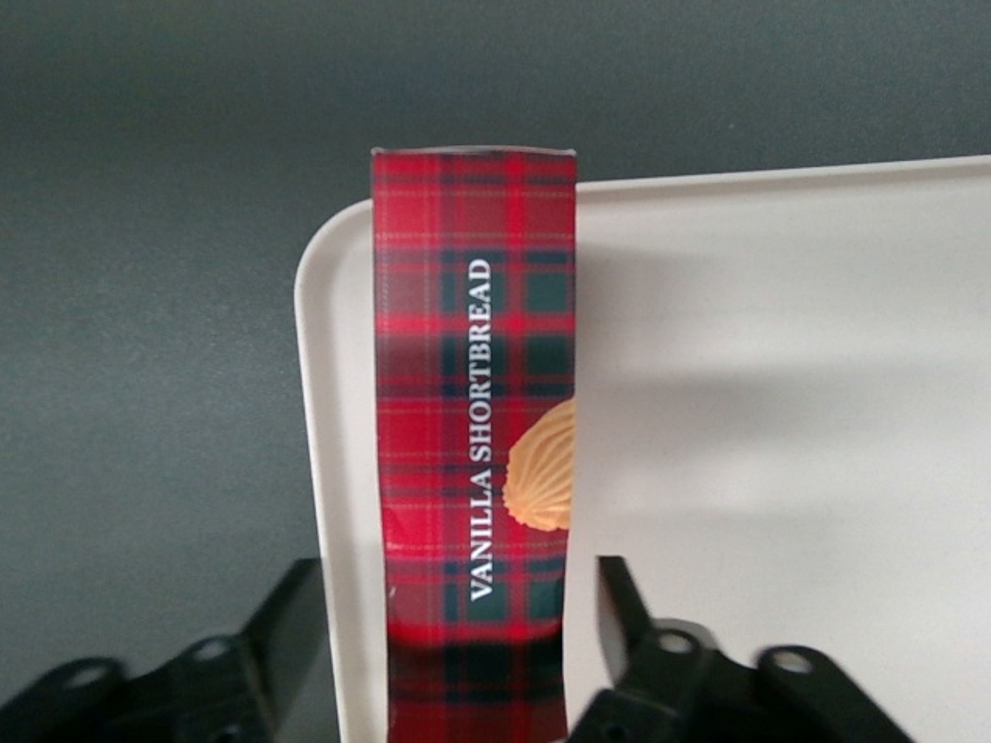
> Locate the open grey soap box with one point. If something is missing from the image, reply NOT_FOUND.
NOT_FOUND
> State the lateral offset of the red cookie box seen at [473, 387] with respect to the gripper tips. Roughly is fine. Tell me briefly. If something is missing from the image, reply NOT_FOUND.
Estimate: 6 mm to the right.
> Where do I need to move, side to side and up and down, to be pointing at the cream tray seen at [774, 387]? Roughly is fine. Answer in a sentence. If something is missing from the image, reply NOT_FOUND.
I'd say 115 mm to the right and 39 mm up.
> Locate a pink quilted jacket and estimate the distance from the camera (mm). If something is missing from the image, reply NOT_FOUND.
NOT_FOUND
